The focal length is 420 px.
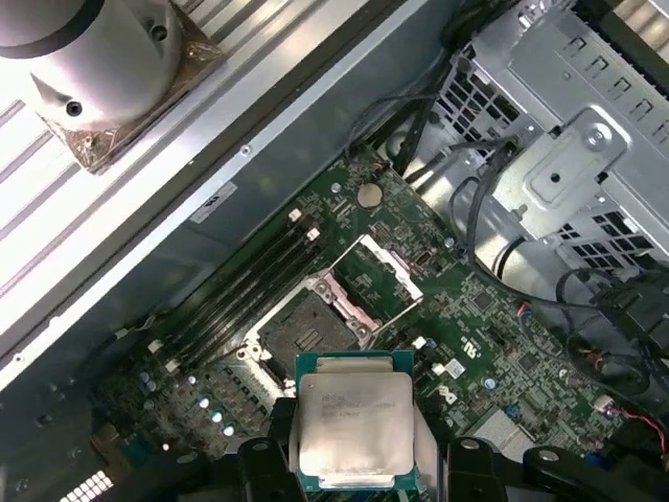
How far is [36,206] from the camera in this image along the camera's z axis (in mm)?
368

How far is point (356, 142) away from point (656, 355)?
25.3cm

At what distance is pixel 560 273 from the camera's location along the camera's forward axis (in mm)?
342

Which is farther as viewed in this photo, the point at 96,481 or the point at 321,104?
the point at 96,481

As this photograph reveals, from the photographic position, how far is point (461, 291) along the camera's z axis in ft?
1.079

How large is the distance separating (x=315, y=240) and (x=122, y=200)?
0.181 meters

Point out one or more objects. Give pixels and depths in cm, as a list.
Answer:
- cpu cover (378, 274): 33.1 cm

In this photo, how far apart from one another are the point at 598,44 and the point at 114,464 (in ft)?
1.426

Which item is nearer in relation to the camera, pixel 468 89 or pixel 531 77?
pixel 531 77

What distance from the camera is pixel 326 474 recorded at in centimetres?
15.3

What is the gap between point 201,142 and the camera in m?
0.368

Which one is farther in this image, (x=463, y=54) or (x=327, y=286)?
(x=327, y=286)

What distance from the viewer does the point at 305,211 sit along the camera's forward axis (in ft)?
1.102

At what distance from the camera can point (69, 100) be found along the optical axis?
1.074 ft

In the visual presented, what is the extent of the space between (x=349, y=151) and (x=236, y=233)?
4.38 inches

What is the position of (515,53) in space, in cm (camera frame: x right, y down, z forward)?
(11.6, -12.7, 25.9)

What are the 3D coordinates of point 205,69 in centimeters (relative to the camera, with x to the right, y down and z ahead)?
(-11.1, -16.3, 36.0)

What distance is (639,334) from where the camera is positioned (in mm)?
259
